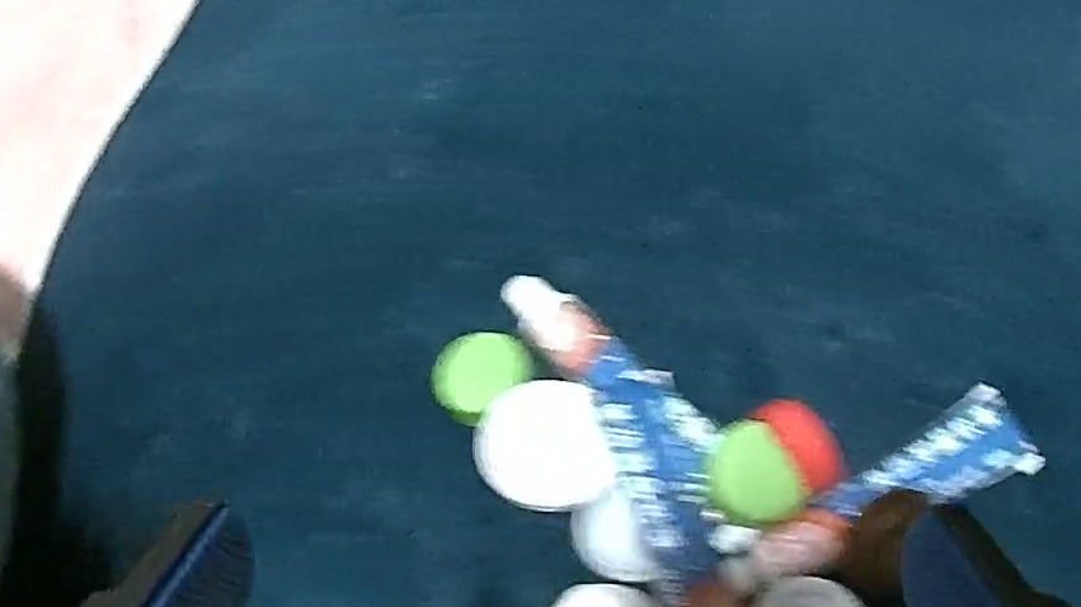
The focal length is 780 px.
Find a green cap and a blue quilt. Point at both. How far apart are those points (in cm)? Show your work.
Green cap: pixel (475, 366), depth: about 25.1 cm
Blue quilt: pixel (870, 90), depth: about 27.1 cm
Offset in the image plane: about 17.5 cm
Depth offset = 27.1 - 25.1 = 2.0 cm
Straight-line distance = sqrt(offset in the image plane^2 + depth offset^2) = sqrt(17.5^2 + 2.0^2) = 17.6 cm
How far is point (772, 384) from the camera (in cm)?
23.5
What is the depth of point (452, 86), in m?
0.326
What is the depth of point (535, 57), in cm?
32.1
